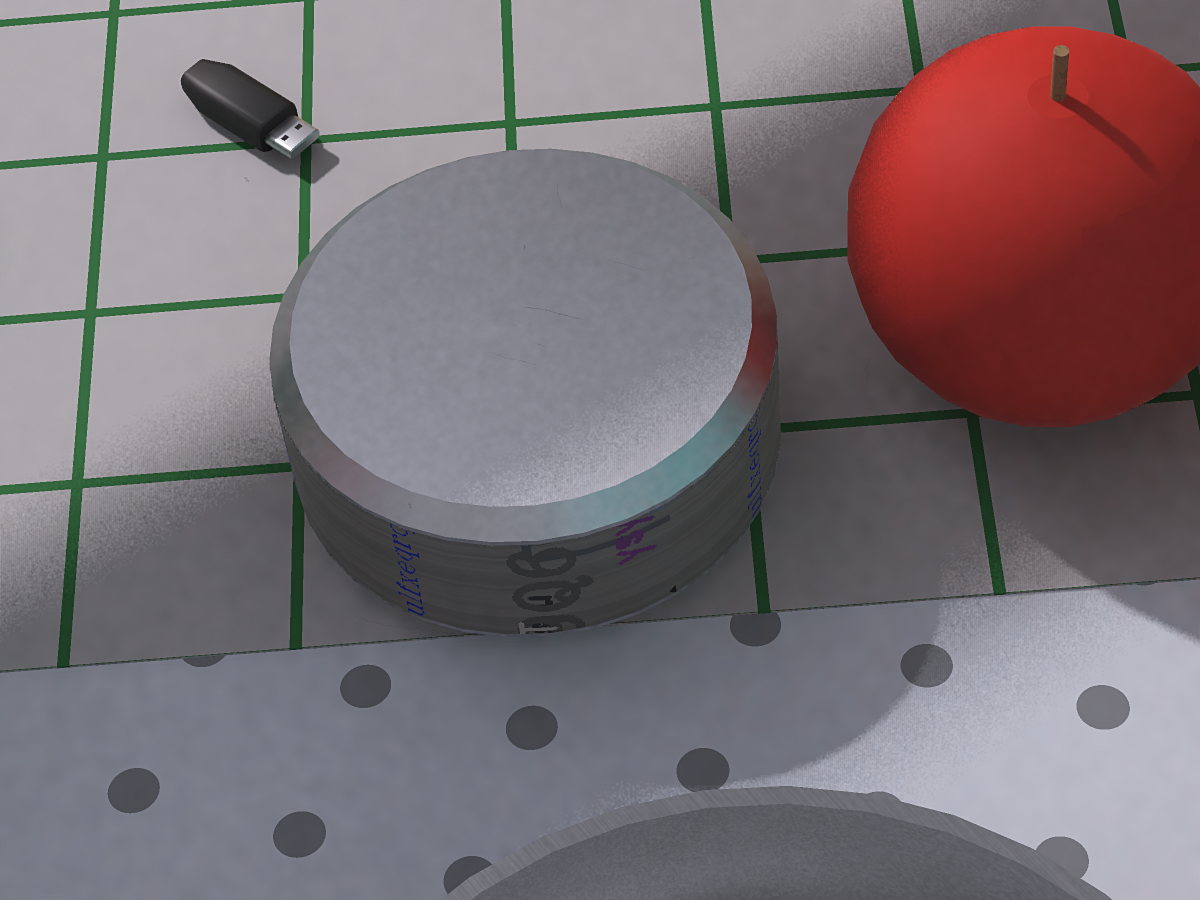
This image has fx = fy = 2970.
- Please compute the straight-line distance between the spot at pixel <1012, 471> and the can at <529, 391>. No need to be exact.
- 9 centimeters
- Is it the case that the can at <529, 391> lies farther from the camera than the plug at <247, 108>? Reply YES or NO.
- NO
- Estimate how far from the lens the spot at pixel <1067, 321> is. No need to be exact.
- 47 centimeters
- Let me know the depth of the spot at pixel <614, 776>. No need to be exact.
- 48 centimeters
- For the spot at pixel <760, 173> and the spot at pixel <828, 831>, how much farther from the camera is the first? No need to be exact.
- 13 centimeters
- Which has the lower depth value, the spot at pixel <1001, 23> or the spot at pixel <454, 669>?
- the spot at pixel <454, 669>
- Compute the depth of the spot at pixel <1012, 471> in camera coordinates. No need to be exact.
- 51 centimeters
